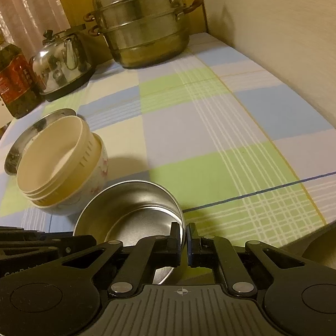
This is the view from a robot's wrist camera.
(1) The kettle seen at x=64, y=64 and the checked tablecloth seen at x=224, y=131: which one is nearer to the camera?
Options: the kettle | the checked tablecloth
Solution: the checked tablecloth
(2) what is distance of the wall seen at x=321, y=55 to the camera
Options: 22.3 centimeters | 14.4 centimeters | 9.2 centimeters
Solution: 22.3 centimeters
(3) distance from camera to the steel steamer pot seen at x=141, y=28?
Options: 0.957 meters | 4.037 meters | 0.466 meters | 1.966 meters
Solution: 0.466 meters
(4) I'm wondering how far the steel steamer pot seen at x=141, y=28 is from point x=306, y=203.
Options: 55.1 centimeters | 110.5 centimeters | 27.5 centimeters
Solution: 55.1 centimeters
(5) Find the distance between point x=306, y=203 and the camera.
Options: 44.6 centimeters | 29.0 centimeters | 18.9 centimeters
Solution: 18.9 centimeters
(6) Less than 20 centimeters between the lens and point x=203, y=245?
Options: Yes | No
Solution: Yes
